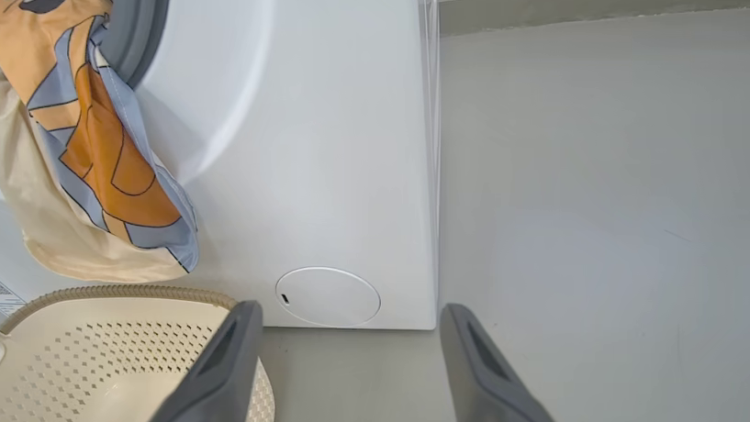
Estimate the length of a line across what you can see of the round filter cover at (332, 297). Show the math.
Real size ≈ 10.3 cm
Edges: (277, 294), (380, 300)
Apparent size = √((380 - 277)² + (300 - 294)²) = 103 px
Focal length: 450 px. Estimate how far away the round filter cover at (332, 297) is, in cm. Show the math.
Distance = focal length × real size / apparent size = 450 × 10.3 / 103 = 45.0 cm
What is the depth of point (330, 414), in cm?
43.9
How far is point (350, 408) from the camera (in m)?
0.439
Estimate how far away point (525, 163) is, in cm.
63.6
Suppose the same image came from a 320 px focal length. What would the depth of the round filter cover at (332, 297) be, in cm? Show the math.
Distance = focal length × real size / apparent size = 320 × 10.3 / 103 = 32.0 cm
